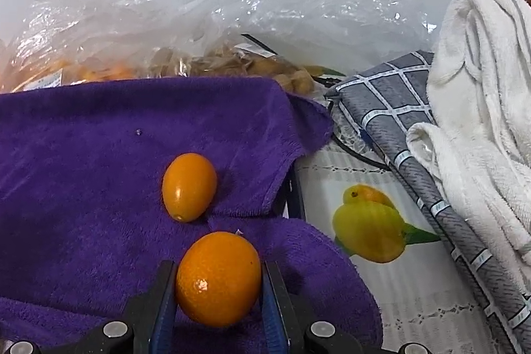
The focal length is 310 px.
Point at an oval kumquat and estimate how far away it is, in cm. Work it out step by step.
Position in the image: (188, 187)
Opposite edges: (169, 215), (207, 158)
Size in pixels = √((207 - 169)² + (215 - 158)²) = 69 px
Actual size ≈ 3.9 cm
Distance = focal length × actual size / size in pixels = 310 × 3.9 / 69 = 17.5 cm
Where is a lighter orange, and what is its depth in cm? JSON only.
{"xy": [218, 279], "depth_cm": 10.1}
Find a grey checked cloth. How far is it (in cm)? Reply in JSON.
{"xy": [468, 221], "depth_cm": 14.0}
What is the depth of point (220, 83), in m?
0.244
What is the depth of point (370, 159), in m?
0.228
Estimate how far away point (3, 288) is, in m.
0.149
